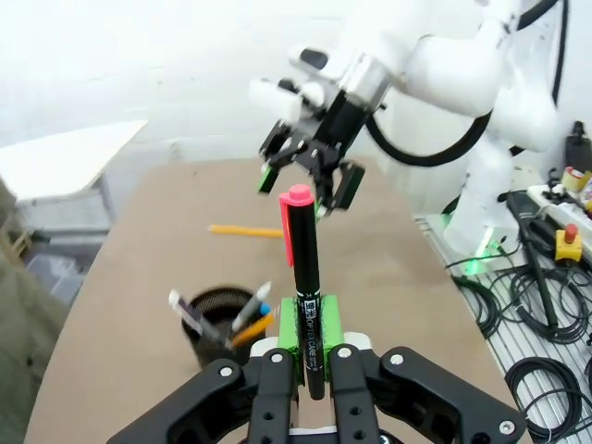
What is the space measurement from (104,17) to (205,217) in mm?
1620

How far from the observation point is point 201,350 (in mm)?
297

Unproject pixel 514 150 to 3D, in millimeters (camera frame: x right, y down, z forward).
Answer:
(498, -173, 635)

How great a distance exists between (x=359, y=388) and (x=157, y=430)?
55mm

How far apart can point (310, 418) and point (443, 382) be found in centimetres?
28.4

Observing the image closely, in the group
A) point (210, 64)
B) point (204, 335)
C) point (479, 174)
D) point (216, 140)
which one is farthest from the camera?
point (216, 140)

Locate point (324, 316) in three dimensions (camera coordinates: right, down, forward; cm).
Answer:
(1.1, 3.6, 12.9)

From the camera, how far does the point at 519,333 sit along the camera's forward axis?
0.542 m

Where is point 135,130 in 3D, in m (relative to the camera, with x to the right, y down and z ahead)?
(-0.582, -0.348, 1.092)

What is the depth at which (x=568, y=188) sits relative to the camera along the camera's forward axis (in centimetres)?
84.2

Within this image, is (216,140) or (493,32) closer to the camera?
(493,32)

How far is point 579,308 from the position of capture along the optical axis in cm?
56.9

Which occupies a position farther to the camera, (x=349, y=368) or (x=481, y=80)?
(x=481, y=80)

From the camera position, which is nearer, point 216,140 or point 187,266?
point 187,266

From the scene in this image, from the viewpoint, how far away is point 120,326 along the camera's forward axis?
1.339 feet

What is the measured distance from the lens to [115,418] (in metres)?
0.298

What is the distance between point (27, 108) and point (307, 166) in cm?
221.7

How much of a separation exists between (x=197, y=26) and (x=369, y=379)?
1837 millimetres

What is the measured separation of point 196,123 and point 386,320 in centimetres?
165.9

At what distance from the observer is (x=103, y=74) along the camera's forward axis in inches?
60.95

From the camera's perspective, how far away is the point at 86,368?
0.346 meters

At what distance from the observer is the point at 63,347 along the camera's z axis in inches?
14.46

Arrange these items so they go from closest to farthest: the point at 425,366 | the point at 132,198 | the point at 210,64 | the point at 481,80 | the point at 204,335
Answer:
1. the point at 425,366
2. the point at 204,335
3. the point at 481,80
4. the point at 132,198
5. the point at 210,64
